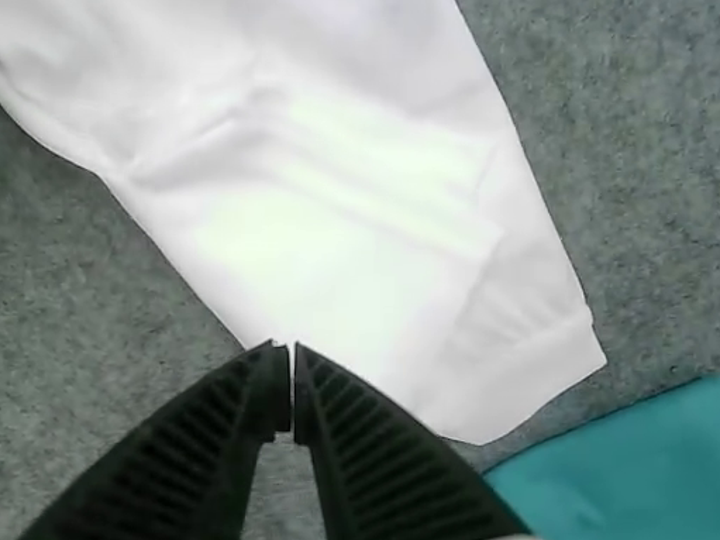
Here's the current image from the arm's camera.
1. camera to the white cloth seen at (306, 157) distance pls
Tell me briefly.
I'd estimate 0.221 m.
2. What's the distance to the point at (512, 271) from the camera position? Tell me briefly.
0.246 m or so.
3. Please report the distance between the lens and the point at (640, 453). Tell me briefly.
I'd estimate 0.265 m.
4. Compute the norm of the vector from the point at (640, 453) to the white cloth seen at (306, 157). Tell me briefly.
Approximately 0.179 m.
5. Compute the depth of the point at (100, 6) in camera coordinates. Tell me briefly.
Depth: 0.198 m.
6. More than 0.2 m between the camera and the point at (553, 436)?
Yep.
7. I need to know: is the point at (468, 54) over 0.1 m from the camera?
Yep.
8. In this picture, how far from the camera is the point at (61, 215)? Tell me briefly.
It's roughly 0.214 m from the lens.
